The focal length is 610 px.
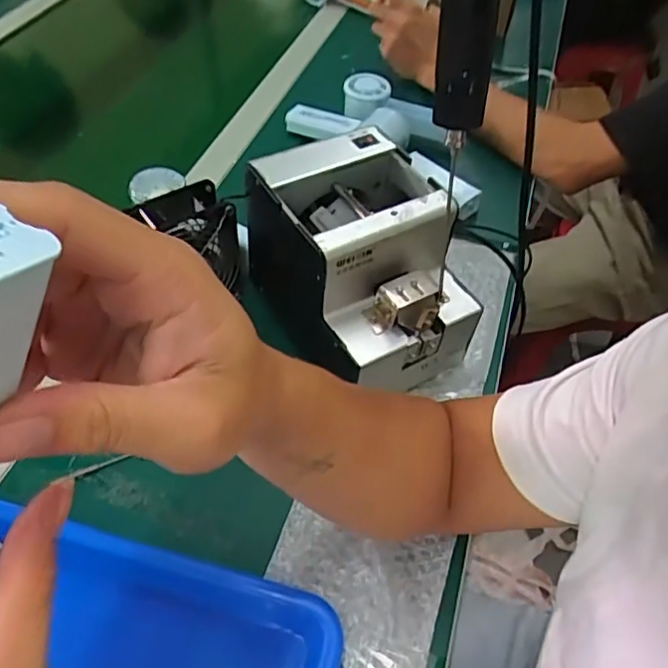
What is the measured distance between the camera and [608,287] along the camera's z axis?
0.917m

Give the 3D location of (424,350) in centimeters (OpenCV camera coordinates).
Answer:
(7.3, 1.3, 48.6)

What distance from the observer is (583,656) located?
32.0cm

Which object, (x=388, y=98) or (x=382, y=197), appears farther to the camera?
(x=388, y=98)

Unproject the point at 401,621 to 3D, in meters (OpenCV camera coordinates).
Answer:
(0.045, 0.195, 0.409)

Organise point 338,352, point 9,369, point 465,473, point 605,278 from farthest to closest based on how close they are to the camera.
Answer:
point 605,278 → point 338,352 → point 465,473 → point 9,369

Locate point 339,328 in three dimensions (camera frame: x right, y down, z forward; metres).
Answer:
(0.004, -0.004, 0.470)

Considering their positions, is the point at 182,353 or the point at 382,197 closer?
the point at 182,353

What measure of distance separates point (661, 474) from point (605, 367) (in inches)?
2.67

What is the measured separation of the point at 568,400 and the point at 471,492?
0.268ft

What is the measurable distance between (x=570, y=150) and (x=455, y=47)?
38.8 cm

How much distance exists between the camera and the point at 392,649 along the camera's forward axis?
39.9 centimetres

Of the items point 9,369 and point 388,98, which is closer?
point 9,369

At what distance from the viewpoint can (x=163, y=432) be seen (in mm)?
173

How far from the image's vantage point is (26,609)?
177mm

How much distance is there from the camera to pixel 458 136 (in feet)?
1.310

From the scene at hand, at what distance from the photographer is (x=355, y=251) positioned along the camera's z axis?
0.437 meters

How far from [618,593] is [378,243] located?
0.267 meters

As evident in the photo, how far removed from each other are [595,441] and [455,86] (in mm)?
225

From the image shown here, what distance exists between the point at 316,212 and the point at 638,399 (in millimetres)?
284

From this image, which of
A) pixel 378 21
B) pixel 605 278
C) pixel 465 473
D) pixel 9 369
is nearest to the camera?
pixel 9 369

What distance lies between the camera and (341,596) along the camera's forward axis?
41.5 centimetres

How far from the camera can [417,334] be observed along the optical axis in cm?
47.5
